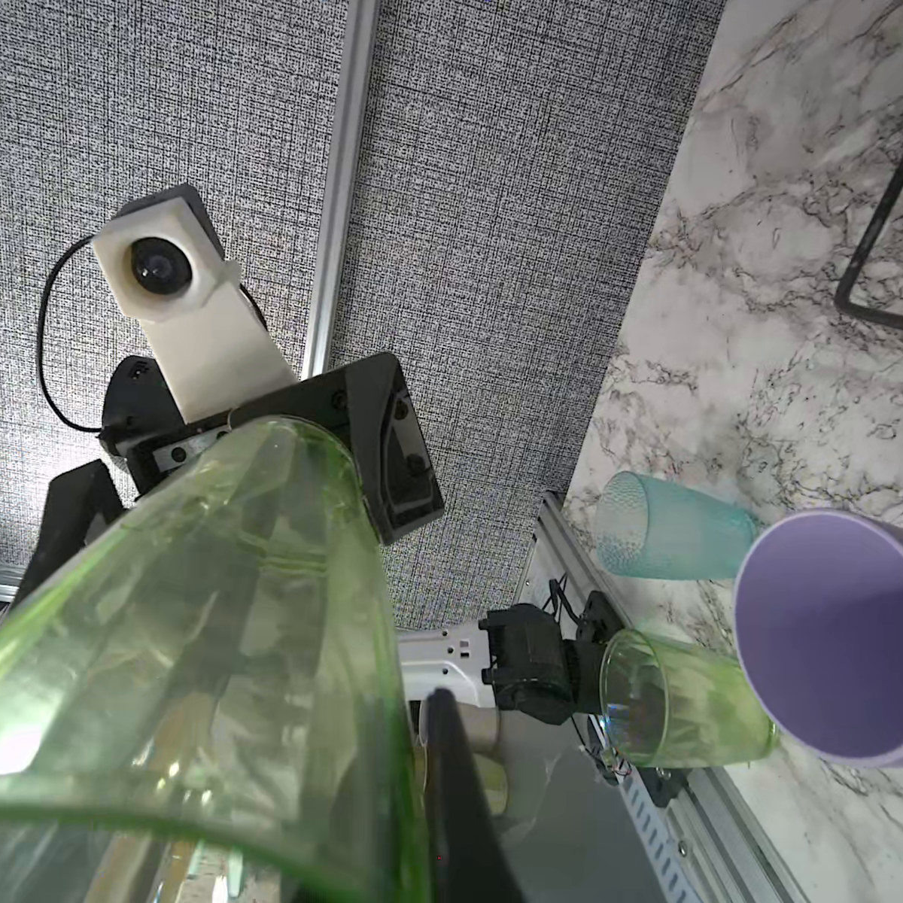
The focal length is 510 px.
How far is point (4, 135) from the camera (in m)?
0.617
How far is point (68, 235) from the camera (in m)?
0.655
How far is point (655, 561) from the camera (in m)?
0.371
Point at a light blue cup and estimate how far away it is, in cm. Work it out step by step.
Pixel: (667, 534)
Endpoints: (662, 577), (684, 487)
Size in pixels = sqrt((684 - 662)^2 + (577 - 487)^2) = 93 px
Real size ≈ 6.6 cm
Depth = focal length * real size / size in pixels = 510 * 6.6 / 93 = 36.2 cm
